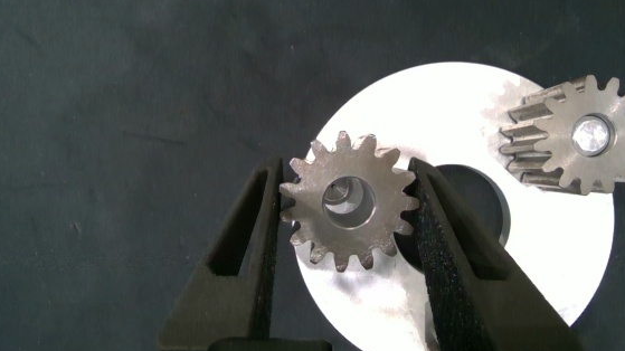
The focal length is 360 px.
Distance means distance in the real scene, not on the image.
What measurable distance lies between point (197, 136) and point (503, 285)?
0.136 metres

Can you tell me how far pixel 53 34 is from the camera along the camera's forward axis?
0.167 meters

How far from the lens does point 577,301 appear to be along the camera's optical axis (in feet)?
0.509

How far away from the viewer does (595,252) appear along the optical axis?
154 millimetres

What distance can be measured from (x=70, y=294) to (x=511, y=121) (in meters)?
0.216

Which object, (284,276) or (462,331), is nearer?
(462,331)

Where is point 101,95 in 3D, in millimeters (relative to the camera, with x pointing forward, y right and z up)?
(167, -97, 37)

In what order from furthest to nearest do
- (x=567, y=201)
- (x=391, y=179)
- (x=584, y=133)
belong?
(x=567, y=201) > (x=584, y=133) > (x=391, y=179)

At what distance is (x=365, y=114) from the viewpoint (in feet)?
0.511

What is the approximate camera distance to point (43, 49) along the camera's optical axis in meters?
0.167

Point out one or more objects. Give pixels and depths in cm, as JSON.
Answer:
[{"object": "small silver planetary gear", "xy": [350, 202], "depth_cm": 11.7}, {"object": "carrier pin", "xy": [592, 134], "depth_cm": 13.0}, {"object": "white carrier disc", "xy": [545, 263], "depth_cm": 15.5}]

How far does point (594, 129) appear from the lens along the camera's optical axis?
0.130 m

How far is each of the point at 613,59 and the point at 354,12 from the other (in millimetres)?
115

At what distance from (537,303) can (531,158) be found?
8.6 centimetres

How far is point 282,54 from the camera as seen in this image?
163 mm

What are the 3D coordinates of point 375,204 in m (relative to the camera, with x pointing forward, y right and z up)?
(0.107, 0.018, -0.008)

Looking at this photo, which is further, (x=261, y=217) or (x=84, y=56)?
(x=84, y=56)

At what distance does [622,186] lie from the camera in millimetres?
159
